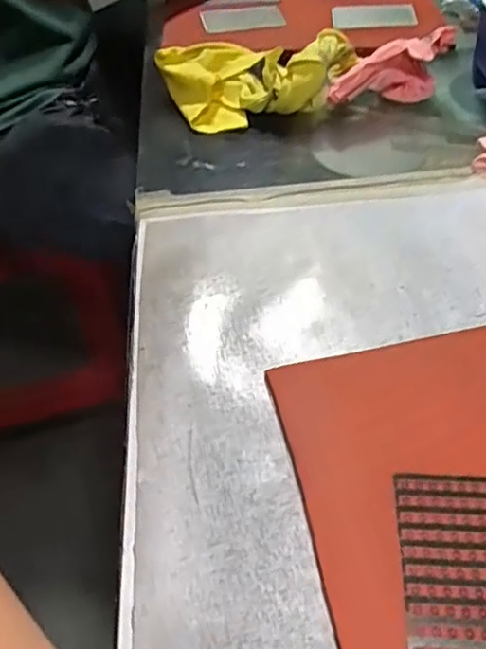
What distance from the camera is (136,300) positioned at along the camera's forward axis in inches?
16.85

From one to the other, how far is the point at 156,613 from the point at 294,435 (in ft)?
0.353

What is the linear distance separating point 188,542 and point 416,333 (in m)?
0.178

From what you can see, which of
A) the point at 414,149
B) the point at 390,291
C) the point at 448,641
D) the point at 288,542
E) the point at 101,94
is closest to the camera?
the point at 448,641

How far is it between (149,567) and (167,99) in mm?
425

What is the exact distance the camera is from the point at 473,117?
0.550 m

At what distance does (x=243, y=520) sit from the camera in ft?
1.056

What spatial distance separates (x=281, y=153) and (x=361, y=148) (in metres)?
0.068

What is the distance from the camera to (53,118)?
807 millimetres

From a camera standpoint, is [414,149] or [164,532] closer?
[164,532]

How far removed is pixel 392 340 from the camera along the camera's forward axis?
38.8 centimetres

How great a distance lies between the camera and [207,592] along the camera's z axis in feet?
0.990

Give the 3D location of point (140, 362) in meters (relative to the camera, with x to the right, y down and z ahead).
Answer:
(-0.059, 0.022, 0.387)

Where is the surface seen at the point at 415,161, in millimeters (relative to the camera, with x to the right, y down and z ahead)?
(141, -133, 534)

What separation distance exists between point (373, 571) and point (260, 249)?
221mm

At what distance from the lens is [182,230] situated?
47.0 cm

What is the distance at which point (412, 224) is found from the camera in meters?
0.459

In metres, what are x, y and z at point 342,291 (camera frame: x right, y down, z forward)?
(0.063, -0.021, 0.417)

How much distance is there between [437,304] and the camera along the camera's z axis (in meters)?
0.406

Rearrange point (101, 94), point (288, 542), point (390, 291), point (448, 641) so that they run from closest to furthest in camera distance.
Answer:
1. point (448, 641)
2. point (288, 542)
3. point (390, 291)
4. point (101, 94)

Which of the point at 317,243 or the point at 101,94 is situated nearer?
the point at 317,243

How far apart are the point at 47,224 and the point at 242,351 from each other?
1.714 ft

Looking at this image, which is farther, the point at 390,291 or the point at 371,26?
the point at 371,26
